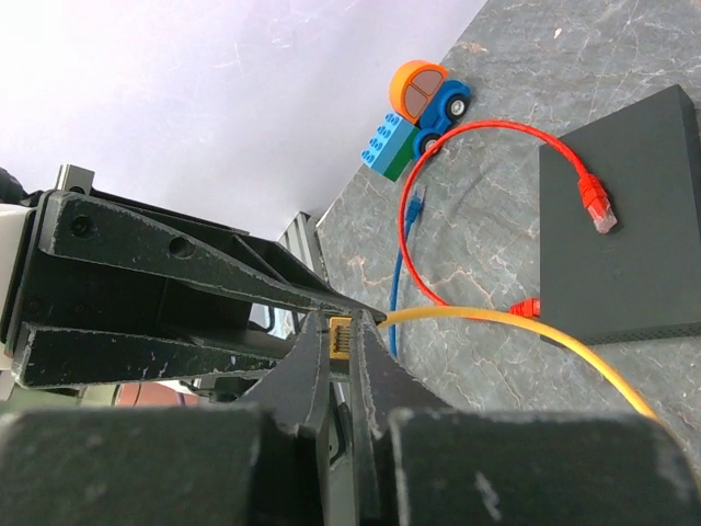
In camera coordinates, point (x=141, y=374) has a depth of 17.1 centimetres.
Of point (x=658, y=380) and point (x=287, y=193), nearest the camera position is point (x=658, y=380).
The camera depth at point (x=139, y=102) is 61.0 centimetres.
Of point (x=408, y=236) and point (x=479, y=242), the camera is farther from point (x=408, y=236).
